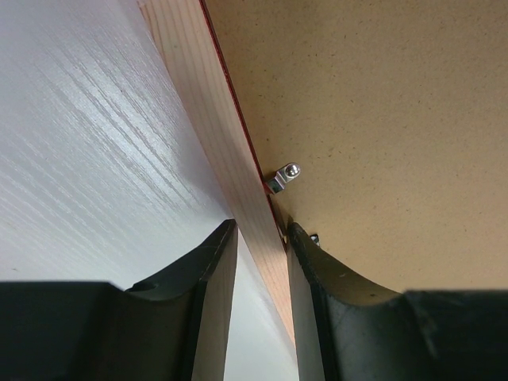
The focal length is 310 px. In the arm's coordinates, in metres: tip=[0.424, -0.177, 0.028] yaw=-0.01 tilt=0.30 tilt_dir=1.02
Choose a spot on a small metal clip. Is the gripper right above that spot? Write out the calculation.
Small metal clip: at (275, 182)
Where the gripper would land: (260, 230)
Gap right in the picture ≈ 0.008 m
Gap up in the picture ≈ 0.027 m
Picture right, in the arm's axes = (cos(yaw), sin(yaw)) = (cos(-0.01), sin(-0.01)) = (1.000, -0.010)
Picture up, in the arm's axes = (-sin(yaw), cos(yaw)) = (0.010, 1.000)
Move = gap right × picture right + gap up × picture up = 0.008 × (1.000, -0.010) + 0.027 × (0.010, 1.000) = (0.008, 0.027) m
Target = tip + move = (0.424, -0.177) + (0.008, 0.027) = (0.432, -0.150) m
Distance to move = √(0.008² + 0.027²) = 0.028 m
Lined up (within 0.02 m)? 0.028 ≥ 0.02, so no
